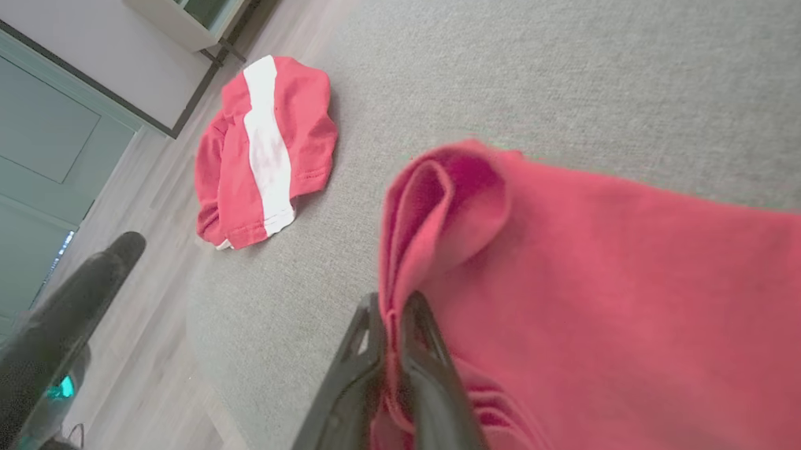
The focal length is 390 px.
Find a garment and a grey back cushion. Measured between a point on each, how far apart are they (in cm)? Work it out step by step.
Garment: at (263, 161), depth: about 34.8 cm
Grey back cushion: at (676, 73), depth: about 16.1 cm
Difference in the image plane: about 23.6 cm
Depth difference = 34.8 - 16.1 = 18.7 cm
Distance = sqrt(difference in the image plane^2 + depth difference^2) = sqrt(23.6^2 + 18.7^2) = 30.1 cm
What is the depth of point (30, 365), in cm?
12.2
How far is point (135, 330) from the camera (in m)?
1.50
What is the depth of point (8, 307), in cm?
260.9
